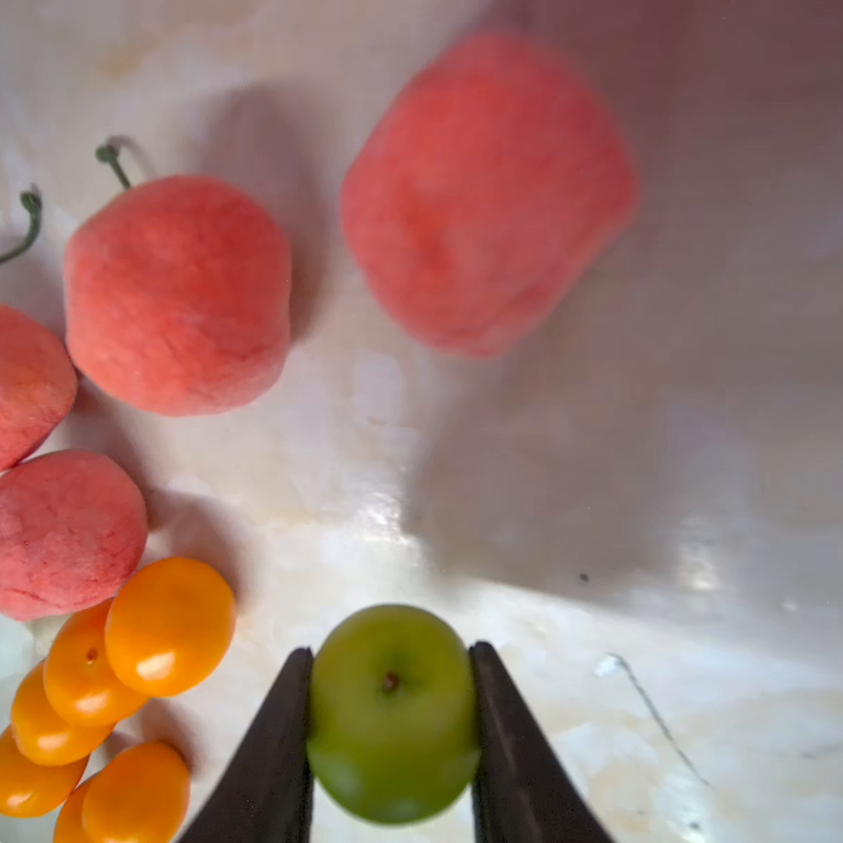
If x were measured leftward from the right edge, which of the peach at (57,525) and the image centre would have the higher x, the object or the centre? the object
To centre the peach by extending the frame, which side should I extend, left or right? left
